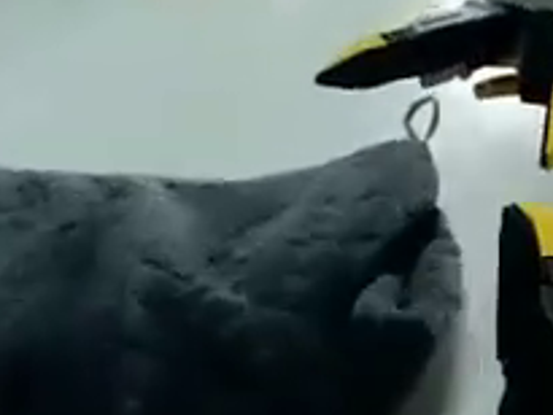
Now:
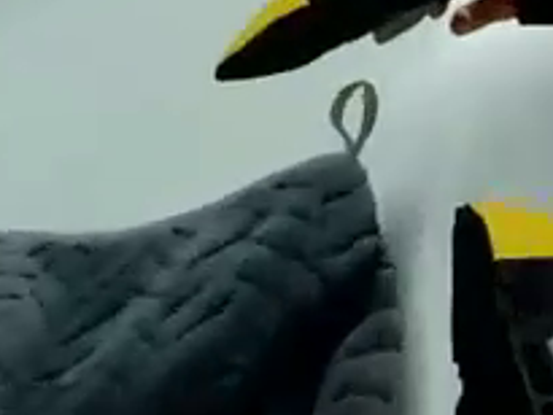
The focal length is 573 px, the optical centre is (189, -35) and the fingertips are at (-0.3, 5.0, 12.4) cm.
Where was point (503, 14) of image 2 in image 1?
[510, 91]
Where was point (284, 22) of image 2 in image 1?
[366, 55]
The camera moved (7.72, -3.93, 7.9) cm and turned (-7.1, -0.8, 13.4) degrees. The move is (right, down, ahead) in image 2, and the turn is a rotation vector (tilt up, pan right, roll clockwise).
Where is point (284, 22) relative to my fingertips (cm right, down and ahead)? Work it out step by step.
Same point in image 1: (366, 55)
Lens distortion: too large to triangulate
Estimated depth ≈ 22.5 cm
Right of the camera = (x − centre x) × depth / focal length = (284 − 189) × 22.5 / 573 = 3.7 cm
Down from the camera = (y − centre y) × depth / focal length = (22 − (-35)) × 22.5 / 573 = 2.2 cm
Offset = (right, down, depth) − fingertips = (3.7, 2.2, 22.5) − (-0.3, 5.0, 12.4) = (4.0, -2.8, 10.1) cm
Between the fingers? no
